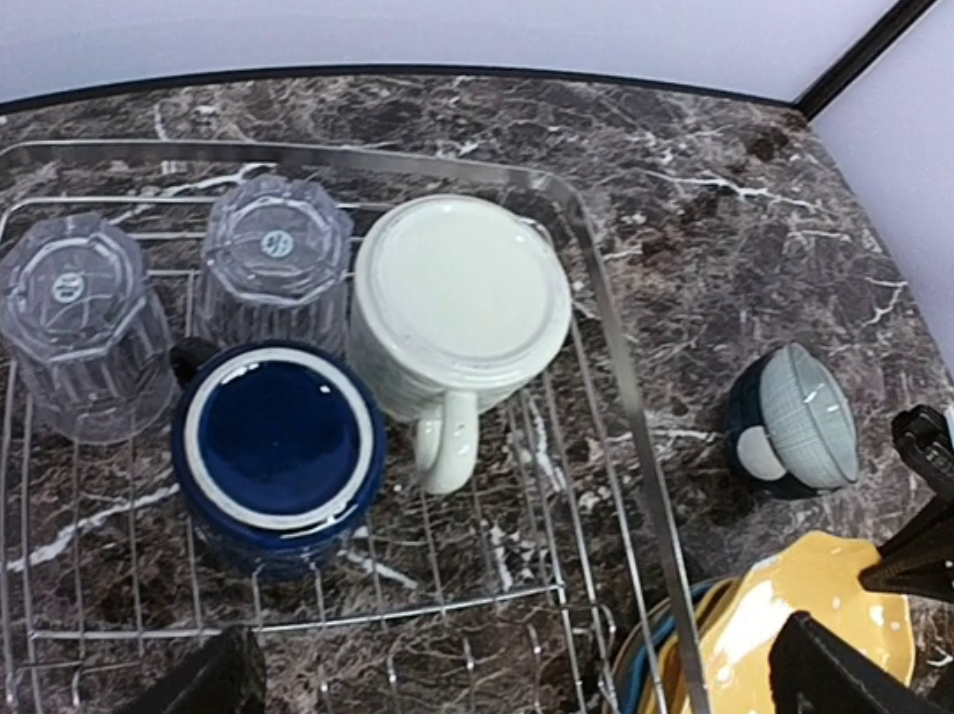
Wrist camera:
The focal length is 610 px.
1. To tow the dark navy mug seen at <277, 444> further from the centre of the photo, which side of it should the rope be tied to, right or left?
left
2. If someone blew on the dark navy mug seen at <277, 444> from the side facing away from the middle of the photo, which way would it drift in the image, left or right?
right
